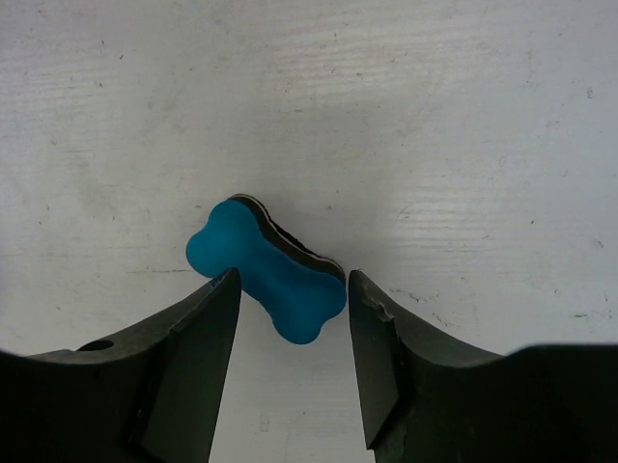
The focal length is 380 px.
Taking depth into account, point (x=532, y=157) and point (x=179, y=402) are 164 mm apart.
In this photo, of point (x=179, y=402) and point (x=45, y=265), the one closer to the camera is point (x=179, y=402).
Seen from the camera, point (x=161, y=298) lies at a depth of 201 mm.
From the look of it, point (x=323, y=217) is 178 mm from the camera.
The depth of point (x=490, y=46) is 150 mm.
Measured from the camera, point (x=379, y=140) is 165 mm away.
The direct distance between point (x=323, y=217) and point (x=379, y=140) works out to 43 mm.
